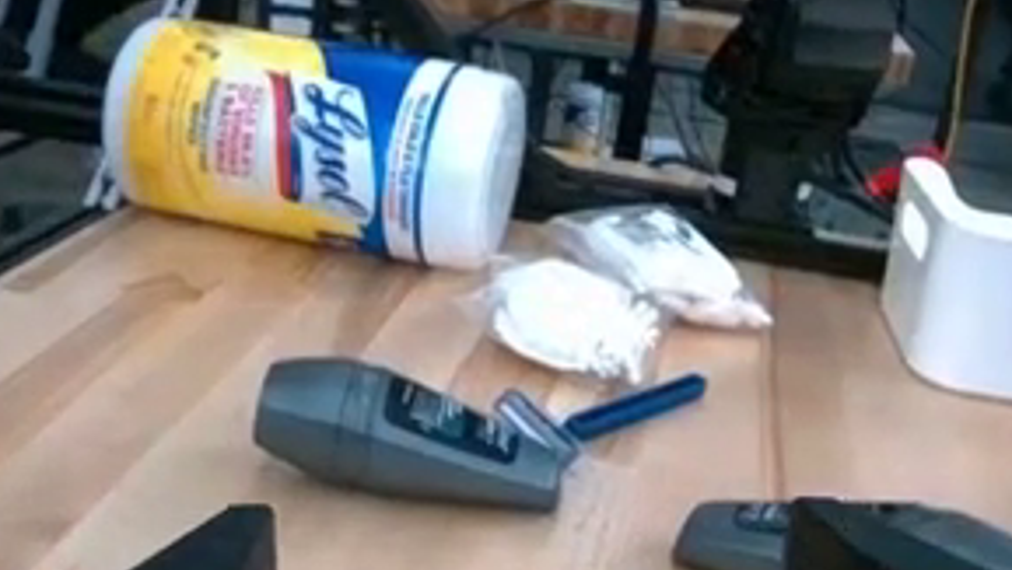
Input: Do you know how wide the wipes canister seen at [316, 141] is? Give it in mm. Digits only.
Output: 100
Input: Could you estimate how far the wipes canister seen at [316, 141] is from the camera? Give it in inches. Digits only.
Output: 22.8
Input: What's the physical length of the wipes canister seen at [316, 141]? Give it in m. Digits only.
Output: 0.221
